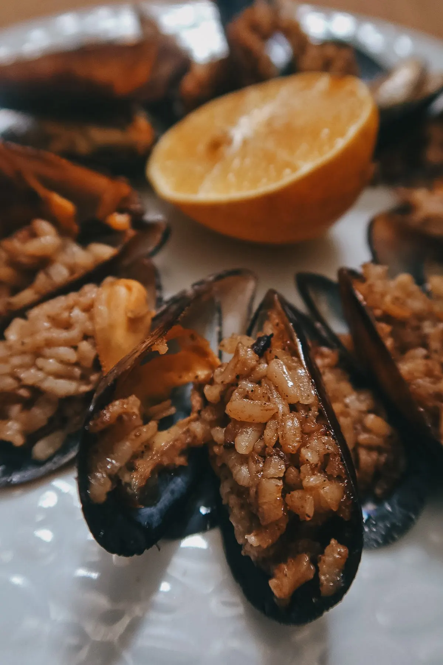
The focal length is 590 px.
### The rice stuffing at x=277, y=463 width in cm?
Something like 2.4 cm.

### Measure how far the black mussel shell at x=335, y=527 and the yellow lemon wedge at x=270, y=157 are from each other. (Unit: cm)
Close to 10.8 cm.

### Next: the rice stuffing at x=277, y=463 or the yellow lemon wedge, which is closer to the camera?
the rice stuffing

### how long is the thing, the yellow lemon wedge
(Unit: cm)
Around 6.9 cm long.

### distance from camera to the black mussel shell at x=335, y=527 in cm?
The depth is 11.5 cm.

